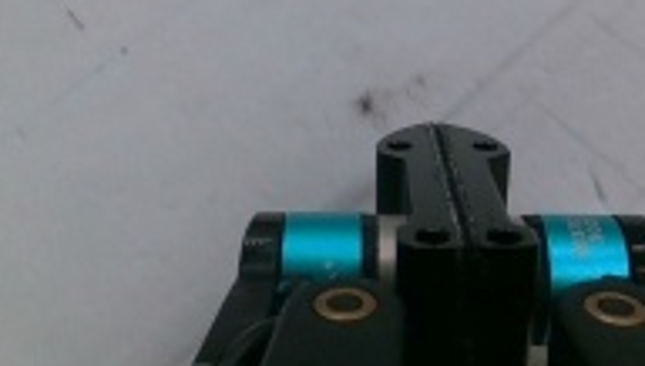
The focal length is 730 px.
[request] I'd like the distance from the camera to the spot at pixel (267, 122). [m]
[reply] Roughly 0.123 metres from the viewpoint.
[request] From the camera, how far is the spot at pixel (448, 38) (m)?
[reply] The spot at pixel (448, 38) sits about 0.126 metres away.
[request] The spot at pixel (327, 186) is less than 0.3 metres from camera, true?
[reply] yep
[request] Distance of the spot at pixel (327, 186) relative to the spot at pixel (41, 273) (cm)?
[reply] They're about 4.6 centimetres apart.
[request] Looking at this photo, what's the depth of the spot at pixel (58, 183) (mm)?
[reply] I'd say 122 millimetres.
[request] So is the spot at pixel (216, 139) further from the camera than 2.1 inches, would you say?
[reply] yep
